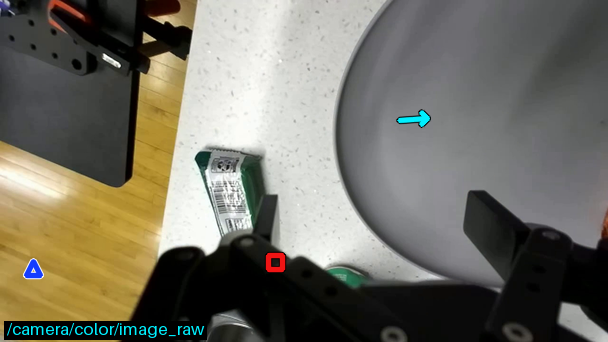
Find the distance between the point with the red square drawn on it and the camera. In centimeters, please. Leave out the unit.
10.1
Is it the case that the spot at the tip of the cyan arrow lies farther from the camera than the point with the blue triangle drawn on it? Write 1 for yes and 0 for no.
0
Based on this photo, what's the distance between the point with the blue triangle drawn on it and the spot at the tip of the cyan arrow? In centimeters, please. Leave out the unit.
232.1
